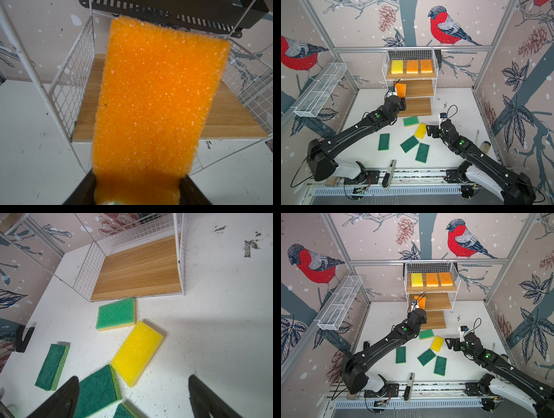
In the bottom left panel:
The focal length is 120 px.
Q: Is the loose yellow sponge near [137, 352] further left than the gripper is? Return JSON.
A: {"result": false}
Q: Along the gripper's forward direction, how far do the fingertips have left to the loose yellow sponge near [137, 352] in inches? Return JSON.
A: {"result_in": 4.8}
